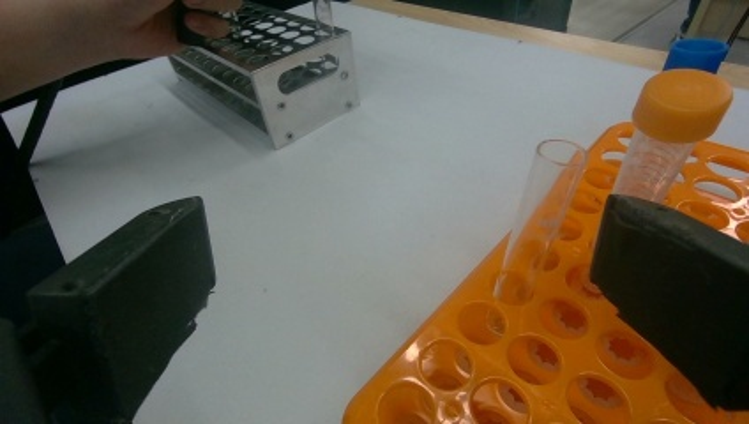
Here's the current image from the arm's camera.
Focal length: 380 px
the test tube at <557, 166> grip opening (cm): 1.4
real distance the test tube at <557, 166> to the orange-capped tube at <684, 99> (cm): 3.6
